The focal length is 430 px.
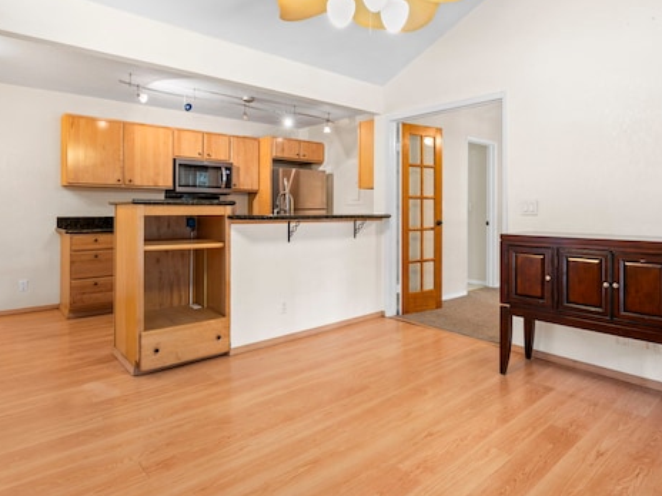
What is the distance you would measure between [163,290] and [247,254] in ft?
2.46

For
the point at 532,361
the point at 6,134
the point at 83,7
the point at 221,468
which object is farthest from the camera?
the point at 6,134

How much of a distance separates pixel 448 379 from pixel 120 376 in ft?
7.16

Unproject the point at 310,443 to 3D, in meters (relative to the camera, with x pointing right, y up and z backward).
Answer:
(-0.10, -0.94, -2.07)

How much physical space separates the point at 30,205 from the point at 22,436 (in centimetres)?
338

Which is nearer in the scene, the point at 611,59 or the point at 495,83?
the point at 611,59

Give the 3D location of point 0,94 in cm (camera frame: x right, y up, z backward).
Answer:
(-341, 158, -443)

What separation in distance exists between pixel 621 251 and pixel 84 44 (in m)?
3.48

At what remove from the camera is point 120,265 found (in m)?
3.17

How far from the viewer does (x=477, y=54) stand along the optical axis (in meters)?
3.57

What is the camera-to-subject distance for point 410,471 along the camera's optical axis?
1.86m

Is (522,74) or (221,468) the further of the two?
(522,74)

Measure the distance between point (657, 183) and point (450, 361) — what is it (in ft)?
5.84

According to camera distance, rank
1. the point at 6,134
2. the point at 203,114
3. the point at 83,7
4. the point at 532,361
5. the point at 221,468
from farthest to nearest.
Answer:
the point at 203,114
the point at 6,134
the point at 532,361
the point at 83,7
the point at 221,468

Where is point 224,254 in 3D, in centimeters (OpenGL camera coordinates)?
(-80, -5, -323)

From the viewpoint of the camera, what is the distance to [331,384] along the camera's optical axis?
2.78m

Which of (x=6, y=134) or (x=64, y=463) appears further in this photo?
(x=6, y=134)

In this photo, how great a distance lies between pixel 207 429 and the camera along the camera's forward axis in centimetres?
220

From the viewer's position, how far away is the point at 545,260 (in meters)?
2.72

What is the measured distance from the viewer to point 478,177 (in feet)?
21.2

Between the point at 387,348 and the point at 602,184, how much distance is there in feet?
6.43

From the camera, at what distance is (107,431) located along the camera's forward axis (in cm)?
218

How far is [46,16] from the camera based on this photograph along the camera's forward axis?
2.58 metres
